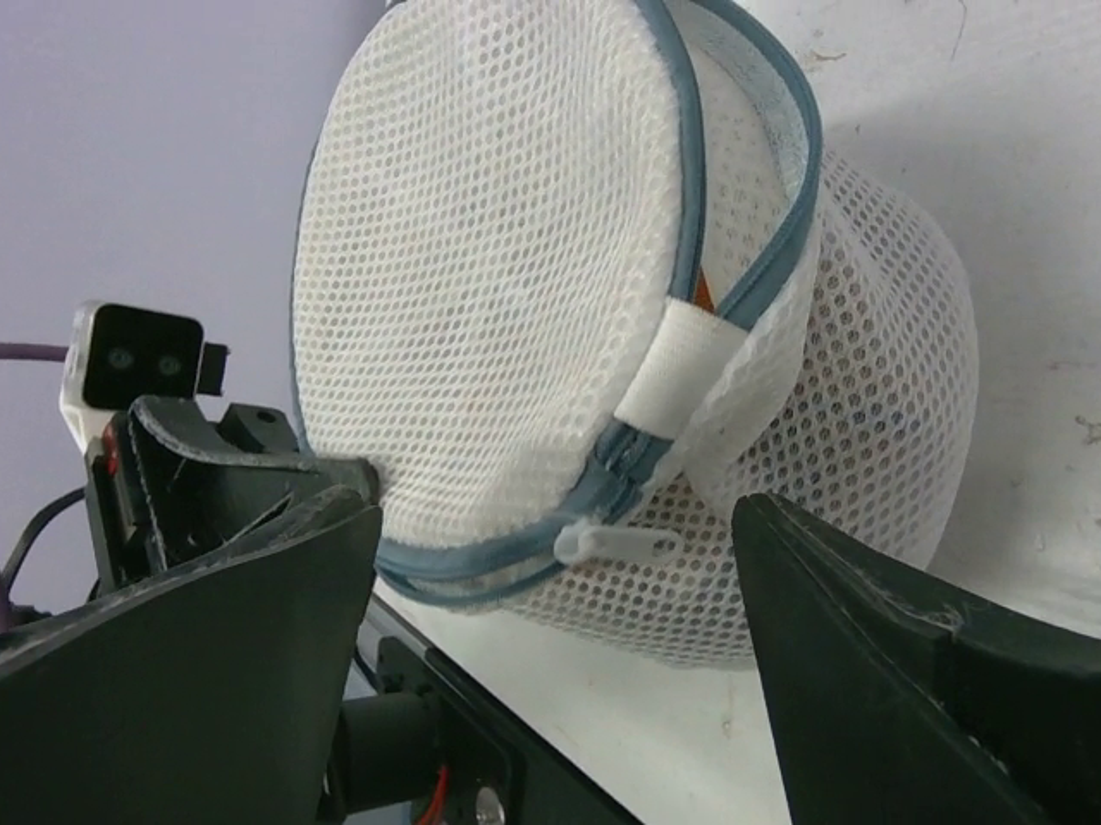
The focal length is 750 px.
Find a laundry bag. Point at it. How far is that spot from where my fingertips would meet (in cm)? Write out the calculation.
Where the fingertips would meet: at (552, 503), depth: about 14.9 cm
Laundry bag: at (635, 317), depth: about 14.0 cm
Forward = object depth - fingertip depth = 14.0 - 14.9 = -0.9 cm
Right of the fingertips: about 1.6 cm
Down from the fingertips: about -3.6 cm
Straight-line distance = sqrt(forward^2 + right^2 + down^2) = sqrt((-0.9)^2 + 1.6^2 + (-3.6)^2) = 4.0 cm
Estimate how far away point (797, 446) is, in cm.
15.7
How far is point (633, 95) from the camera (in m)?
0.147
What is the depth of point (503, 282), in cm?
18.5
